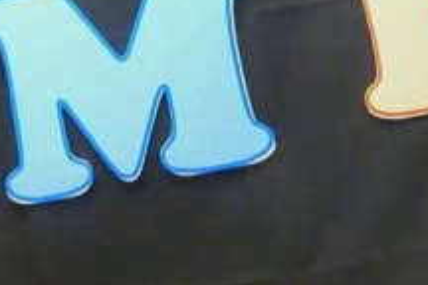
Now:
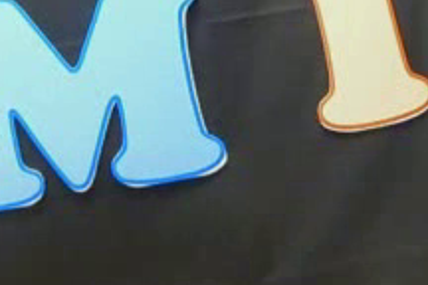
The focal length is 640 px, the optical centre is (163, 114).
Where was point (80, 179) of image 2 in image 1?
[129, 168]
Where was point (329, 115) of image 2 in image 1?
[377, 103]
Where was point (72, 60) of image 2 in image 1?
[120, 49]
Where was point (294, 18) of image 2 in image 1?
[340, 6]
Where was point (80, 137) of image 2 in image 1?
[129, 127]
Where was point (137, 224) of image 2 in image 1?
[186, 214]
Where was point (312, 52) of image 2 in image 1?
[358, 40]
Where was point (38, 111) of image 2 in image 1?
[87, 101]
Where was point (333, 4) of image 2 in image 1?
out of view
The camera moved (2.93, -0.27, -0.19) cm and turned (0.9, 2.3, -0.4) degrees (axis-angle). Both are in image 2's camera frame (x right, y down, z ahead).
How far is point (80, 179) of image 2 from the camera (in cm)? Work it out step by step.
Match in image 1: (129, 168)
Lens distortion: too large to triangulate
Estimated depth ≈ 79.9 cm
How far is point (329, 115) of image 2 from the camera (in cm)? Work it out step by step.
Match in image 1: (377, 103)
Lens distortion: too large to triangulate
Estimated depth ≈ 80.1 cm
